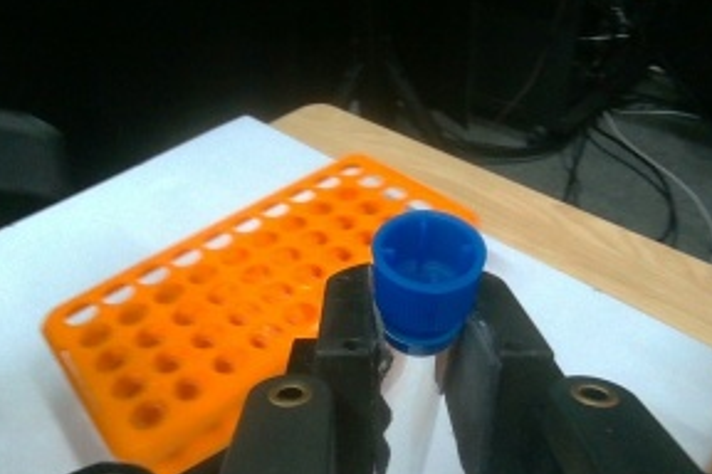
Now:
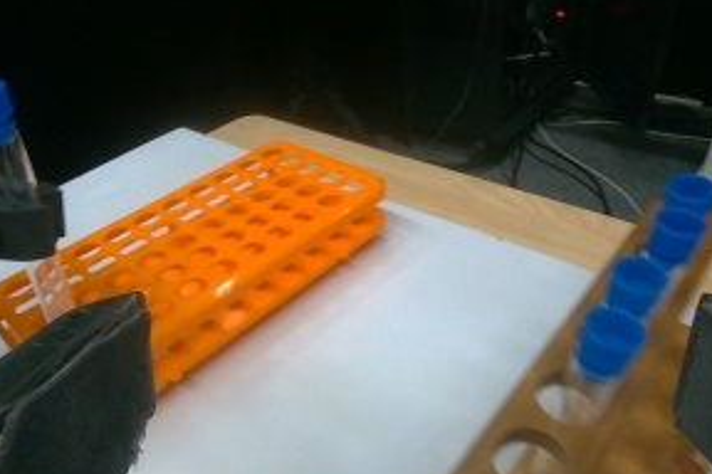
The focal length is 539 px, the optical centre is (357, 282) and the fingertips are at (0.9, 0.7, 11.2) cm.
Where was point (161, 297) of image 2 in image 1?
[234, 345]
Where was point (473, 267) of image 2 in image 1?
[570, 327]
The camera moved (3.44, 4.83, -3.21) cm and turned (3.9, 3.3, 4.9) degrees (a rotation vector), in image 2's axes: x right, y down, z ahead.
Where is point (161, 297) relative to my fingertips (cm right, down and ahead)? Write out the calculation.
In image 1: (234, 345)
Lens distortion: small
With the camera's turn undone = (234, 345) rotated by (-3.9, -3.3, -4.9) degrees = (207, 396)
Parallax in y = 396 − 297 = 99 px
Pixels from centre = 396 − 282 = 114 px
Depth = (focal length × move down − pixels from centre × move ahead) ÷ parallax = (539 × 4.83 − 114 × (-3.21)) ÷ 99 = (2603.37 − (-365.94)) ÷ 99 = 2969.31 ÷ 99 = 30.0 cm
Right of the camera = (x − centre x) × depth ÷ focal length = (161 − 357) × 30.0 ÷ 539 = -10.9 cm
Down from the camera = (y − centre y) × depth ÷ focal length = (297 − 282) × 30.0 ÷ 539 = 0.8 cm
Offset = (right, down, depth) − fingertips = (-10.9, 0.8, 30.0) − (0.9, 0.7, 11.2) = (-11.8, 0.1, 18.8) cm
Would the fingertips close on that exact spot? no
